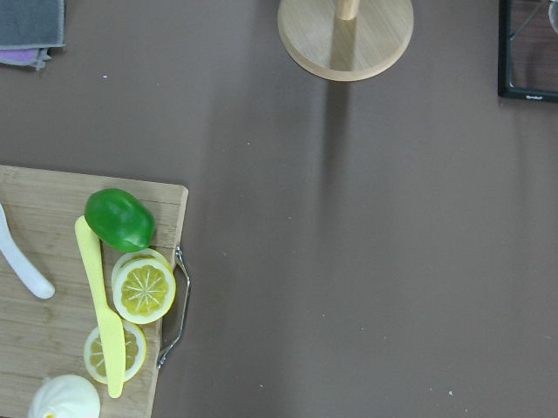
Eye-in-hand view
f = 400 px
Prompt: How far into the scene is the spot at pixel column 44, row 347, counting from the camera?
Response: About 15.0 inches.

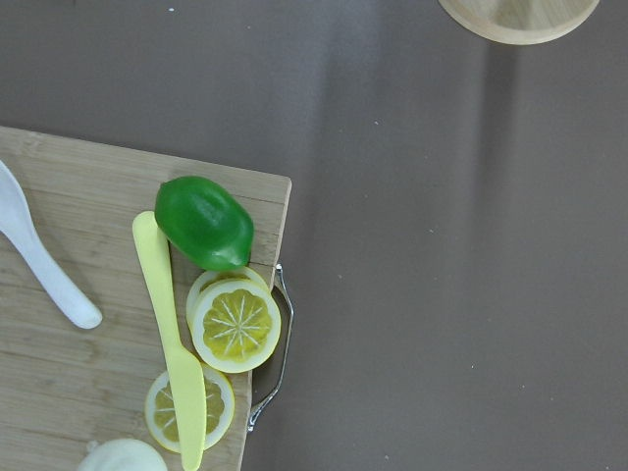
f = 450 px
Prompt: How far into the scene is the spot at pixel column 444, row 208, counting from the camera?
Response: About 13.3 inches.

